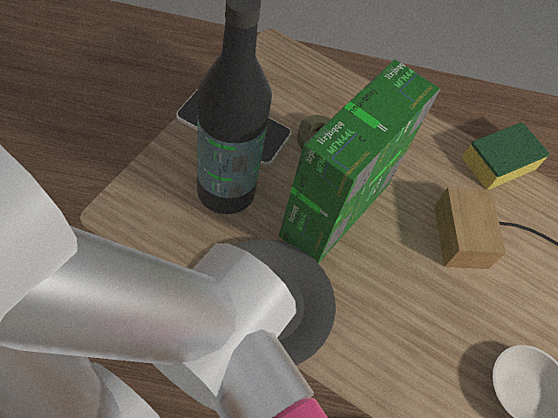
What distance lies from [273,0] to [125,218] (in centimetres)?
137.0

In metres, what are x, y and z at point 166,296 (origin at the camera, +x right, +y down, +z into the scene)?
(-0.055, 0.043, 0.279)

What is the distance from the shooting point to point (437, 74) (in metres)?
0.901

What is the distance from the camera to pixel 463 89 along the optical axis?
0.892 meters

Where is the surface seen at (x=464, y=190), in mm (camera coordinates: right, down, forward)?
(238, -24, 731)

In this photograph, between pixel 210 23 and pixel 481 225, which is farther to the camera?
pixel 210 23

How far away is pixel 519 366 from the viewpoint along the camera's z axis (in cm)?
66.5

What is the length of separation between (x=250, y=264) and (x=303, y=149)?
0.748ft

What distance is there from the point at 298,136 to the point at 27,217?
619mm

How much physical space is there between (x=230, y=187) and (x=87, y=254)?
436 millimetres

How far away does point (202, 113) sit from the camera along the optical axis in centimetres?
58.0

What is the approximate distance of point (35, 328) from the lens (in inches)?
8.56

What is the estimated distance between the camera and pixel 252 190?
0.706 meters

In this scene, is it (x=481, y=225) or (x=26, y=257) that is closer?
(x=26, y=257)

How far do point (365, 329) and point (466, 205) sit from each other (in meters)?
0.205

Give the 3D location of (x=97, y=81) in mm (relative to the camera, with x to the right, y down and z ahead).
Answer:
(-257, -181, 806)

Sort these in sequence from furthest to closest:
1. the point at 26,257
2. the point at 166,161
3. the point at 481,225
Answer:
the point at 166,161 > the point at 481,225 > the point at 26,257

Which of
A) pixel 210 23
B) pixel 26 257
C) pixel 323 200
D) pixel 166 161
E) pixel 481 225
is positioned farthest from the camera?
pixel 210 23

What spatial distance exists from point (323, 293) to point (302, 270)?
0.037m

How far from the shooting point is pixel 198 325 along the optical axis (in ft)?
0.991

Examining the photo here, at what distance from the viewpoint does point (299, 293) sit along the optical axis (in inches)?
26.69

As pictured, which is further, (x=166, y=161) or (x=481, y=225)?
(x=166, y=161)

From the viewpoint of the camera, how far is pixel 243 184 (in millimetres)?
672
